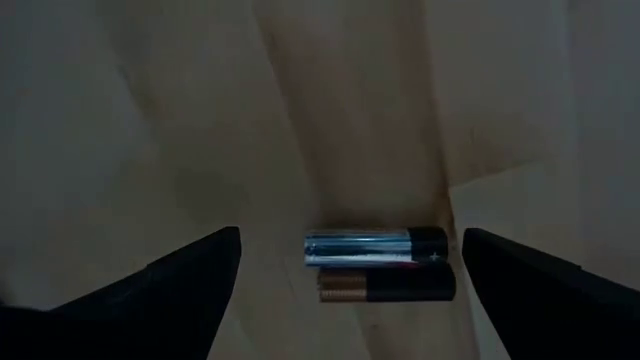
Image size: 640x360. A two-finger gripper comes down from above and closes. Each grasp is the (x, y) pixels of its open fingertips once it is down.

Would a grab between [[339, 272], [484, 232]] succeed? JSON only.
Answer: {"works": false, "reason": "finger_hits_object"}

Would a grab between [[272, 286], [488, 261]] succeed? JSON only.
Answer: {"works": true}

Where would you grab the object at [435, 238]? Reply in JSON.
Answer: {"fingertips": [[375, 309], [380, 198]]}

